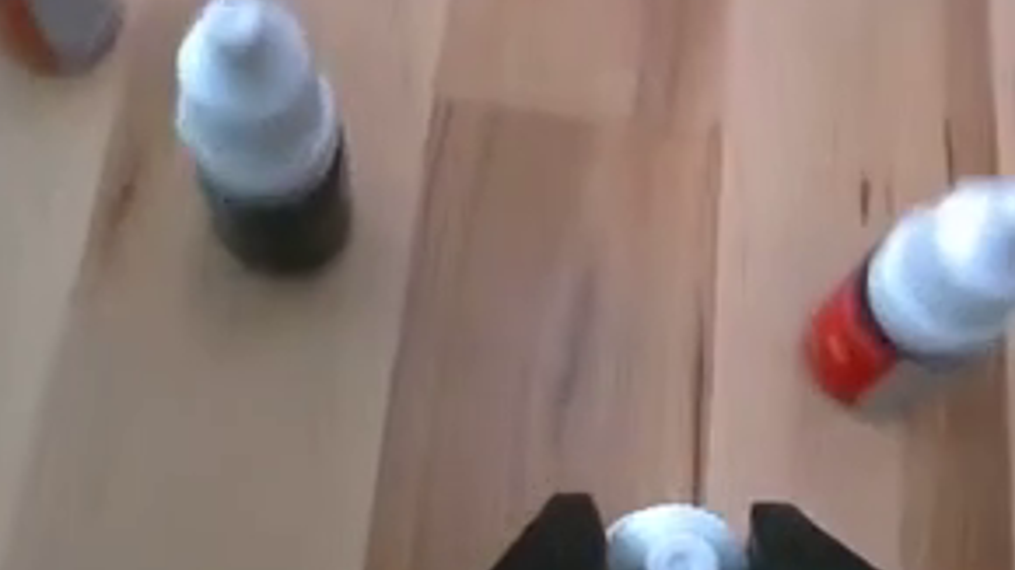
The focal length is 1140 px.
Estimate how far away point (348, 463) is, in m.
0.149
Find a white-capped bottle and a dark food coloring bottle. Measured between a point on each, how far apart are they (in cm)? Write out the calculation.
White-capped bottle: pixel (918, 309), depth ≈ 13.3 cm
Dark food coloring bottle: pixel (257, 113), depth ≈ 12.0 cm
Offset in the image plane ≈ 7.7 cm
Depth offset = 13.3 - 12.0 = 1.3 cm
Straight-line distance = √(offset in the image plane² + depth offset²) = √(7.7² + 1.3²) = 7.8 cm
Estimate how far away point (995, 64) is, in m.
0.184
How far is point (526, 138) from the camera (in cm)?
16.8
